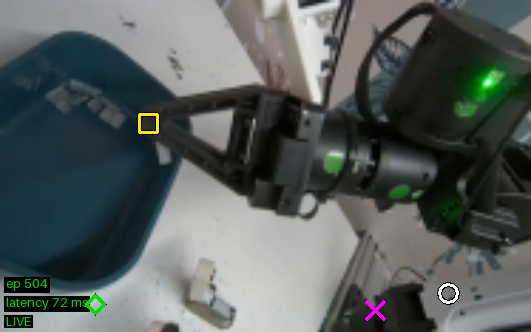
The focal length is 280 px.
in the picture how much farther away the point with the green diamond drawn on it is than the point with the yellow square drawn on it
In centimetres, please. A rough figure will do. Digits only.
7
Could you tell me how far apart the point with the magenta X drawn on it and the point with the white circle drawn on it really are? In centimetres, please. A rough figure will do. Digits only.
12
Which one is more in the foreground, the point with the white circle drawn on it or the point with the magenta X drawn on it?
point with the white circle drawn on it
